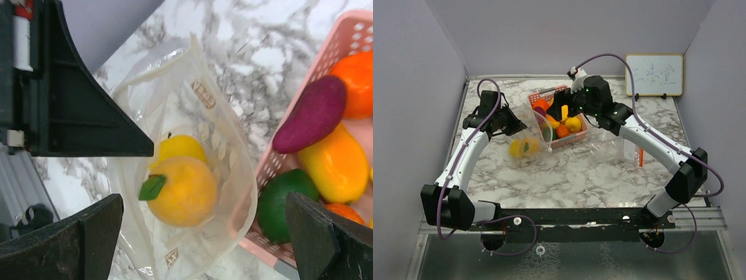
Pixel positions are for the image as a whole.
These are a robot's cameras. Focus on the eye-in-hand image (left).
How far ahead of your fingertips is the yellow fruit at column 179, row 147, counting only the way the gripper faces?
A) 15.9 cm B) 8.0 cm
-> A
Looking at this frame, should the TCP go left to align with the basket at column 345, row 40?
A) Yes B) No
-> B
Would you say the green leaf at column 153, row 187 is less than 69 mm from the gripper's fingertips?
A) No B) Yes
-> A
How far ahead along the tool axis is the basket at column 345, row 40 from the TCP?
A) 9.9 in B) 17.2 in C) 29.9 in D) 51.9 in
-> A
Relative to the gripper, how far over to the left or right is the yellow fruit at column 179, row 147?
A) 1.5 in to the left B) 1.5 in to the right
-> A
